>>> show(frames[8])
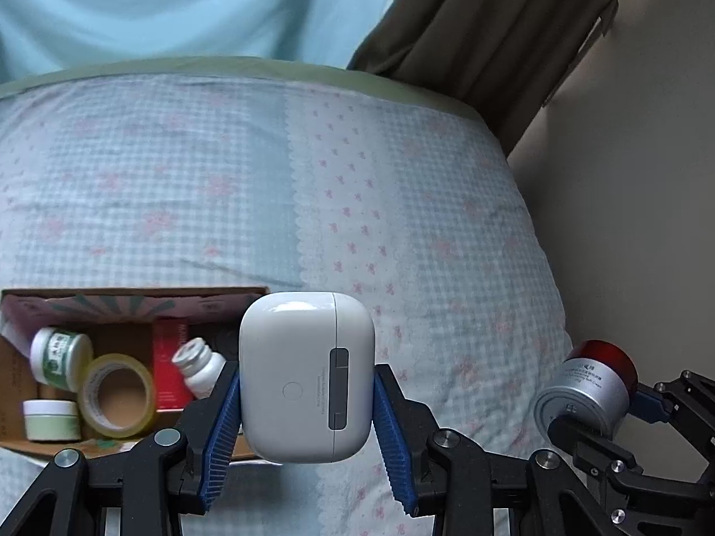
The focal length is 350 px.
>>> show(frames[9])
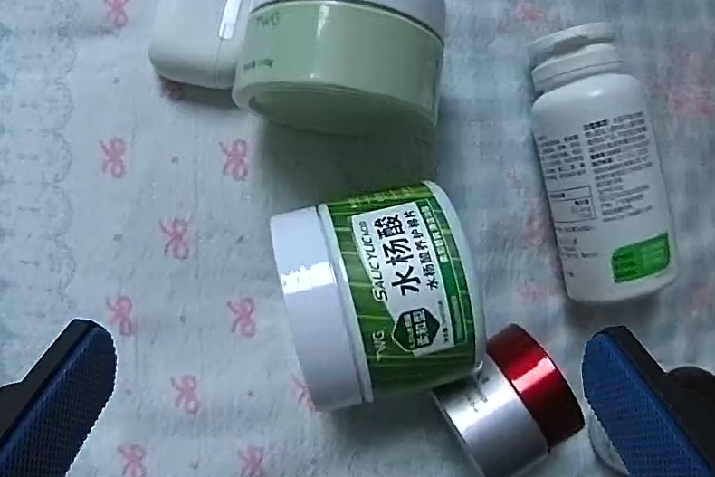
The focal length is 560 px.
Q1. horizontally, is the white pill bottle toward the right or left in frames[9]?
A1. right

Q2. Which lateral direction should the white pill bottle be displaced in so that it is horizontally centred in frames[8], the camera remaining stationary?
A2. right

